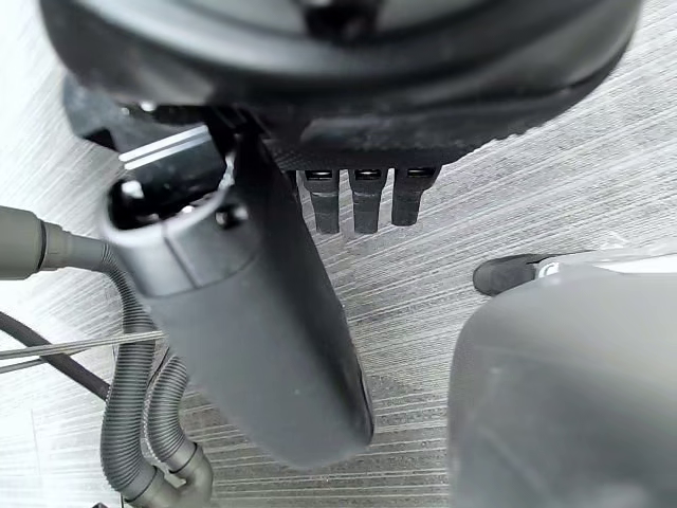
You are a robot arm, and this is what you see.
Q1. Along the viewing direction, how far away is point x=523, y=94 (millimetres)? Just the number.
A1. 49

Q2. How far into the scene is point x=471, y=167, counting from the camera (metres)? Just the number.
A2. 0.573

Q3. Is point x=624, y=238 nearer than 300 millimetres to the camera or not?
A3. No

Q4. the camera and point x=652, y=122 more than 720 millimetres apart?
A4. No

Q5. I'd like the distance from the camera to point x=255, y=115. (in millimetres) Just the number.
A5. 54

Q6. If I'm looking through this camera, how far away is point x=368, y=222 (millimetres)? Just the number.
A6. 184

